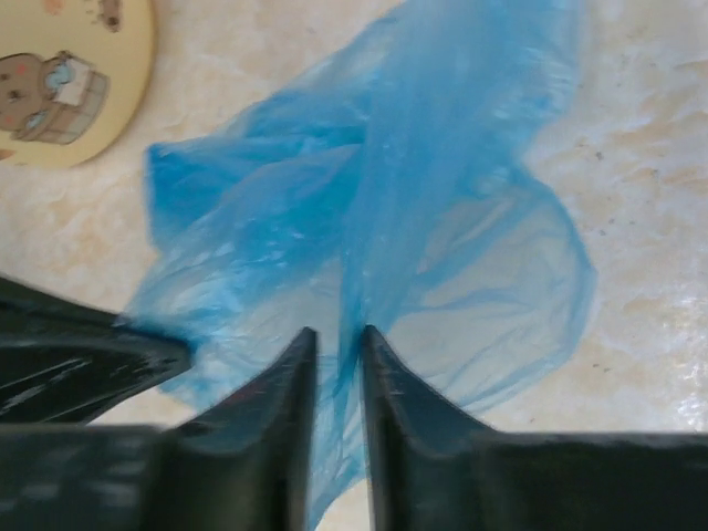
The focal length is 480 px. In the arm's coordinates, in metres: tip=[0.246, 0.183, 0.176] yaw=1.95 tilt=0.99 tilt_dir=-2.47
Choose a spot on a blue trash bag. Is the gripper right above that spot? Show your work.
Blue trash bag: at (447, 83)
Where the gripper would land: (445, 317)
Gap right in the picture ≈ 0.008 m
Gap up in the picture ≈ 0.133 m
Picture right, in the arm's axes = (cos(yaw), sin(yaw)) = (cos(1.95), sin(1.95)) = (-0.370, 0.929)
Picture up, in the arm's axes = (-sin(yaw), cos(yaw)) = (-0.929, -0.370)
Move = gap right × picture right + gap up × picture up = 0.008 × (-0.370, 0.929) + 0.133 × (-0.929, -0.370) = (-0.127, -0.042) m
New position = tip + move = (0.246, 0.183) + (-0.127, -0.042) = (0.119, 0.141) m
Length of the move = √((-0.127)² + (-0.042)²) = 0.134 m
Lined up (within 0.02 m)? 0.134 ≥ 0.02, so no
